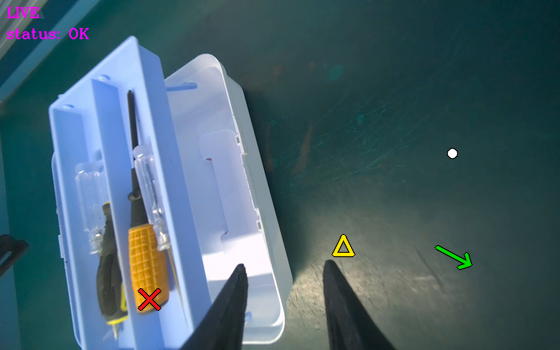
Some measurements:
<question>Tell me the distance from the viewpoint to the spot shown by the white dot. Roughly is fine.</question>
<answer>About 7 in</answer>
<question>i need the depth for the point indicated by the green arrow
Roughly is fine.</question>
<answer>About 7 in</answer>
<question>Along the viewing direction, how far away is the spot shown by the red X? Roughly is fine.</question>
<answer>About 5 in</answer>
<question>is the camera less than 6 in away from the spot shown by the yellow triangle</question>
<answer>No</answer>
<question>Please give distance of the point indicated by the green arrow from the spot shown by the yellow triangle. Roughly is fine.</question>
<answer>About 4 in</answer>
